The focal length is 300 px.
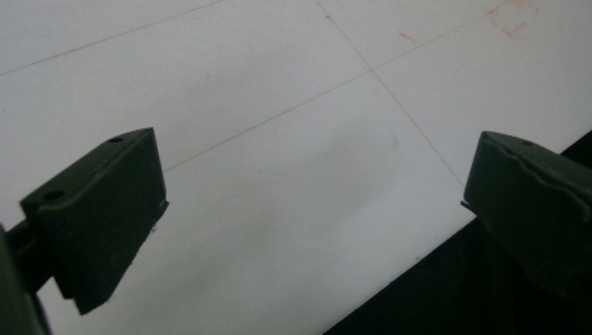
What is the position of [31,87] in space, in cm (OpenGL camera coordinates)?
(-14.3, 4.4, -16.2)

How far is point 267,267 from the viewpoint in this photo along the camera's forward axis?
0.146 metres

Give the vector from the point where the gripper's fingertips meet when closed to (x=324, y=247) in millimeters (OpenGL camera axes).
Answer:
(10, -45, -45)

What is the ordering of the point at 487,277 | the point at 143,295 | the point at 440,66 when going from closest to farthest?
1. the point at 143,295
2. the point at 487,277
3. the point at 440,66

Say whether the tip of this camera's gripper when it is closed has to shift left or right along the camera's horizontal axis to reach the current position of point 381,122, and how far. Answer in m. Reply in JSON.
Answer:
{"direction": "right", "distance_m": 0.047}

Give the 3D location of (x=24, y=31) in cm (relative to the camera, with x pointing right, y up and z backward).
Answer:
(-15.7, 7.9, -17.4)

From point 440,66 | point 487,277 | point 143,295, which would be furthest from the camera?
point 440,66

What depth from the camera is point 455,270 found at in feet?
0.513

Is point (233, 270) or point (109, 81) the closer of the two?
point (233, 270)

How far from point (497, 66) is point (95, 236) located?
253mm

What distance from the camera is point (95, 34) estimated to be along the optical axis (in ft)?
0.589

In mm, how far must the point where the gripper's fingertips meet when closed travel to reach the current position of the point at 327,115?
79

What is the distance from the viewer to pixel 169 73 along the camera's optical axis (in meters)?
0.177

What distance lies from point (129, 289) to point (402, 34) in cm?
22.4

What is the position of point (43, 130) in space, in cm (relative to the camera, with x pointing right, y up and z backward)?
(-13.0, 1.9, -15.5)

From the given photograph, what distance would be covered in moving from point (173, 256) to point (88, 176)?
0.300ft

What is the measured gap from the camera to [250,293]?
0.141 m

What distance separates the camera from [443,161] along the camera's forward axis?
0.591ft

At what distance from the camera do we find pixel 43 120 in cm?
15.7

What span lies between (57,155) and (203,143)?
2.80 inches

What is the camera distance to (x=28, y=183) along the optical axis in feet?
0.476

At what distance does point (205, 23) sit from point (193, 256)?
0.144 metres

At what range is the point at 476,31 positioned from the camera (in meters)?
0.222

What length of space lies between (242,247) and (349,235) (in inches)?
2.16

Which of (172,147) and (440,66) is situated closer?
(172,147)

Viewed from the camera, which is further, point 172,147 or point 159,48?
point 159,48

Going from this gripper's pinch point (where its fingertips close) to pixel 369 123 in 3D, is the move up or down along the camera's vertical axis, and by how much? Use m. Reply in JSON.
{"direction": "up", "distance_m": 0.022}
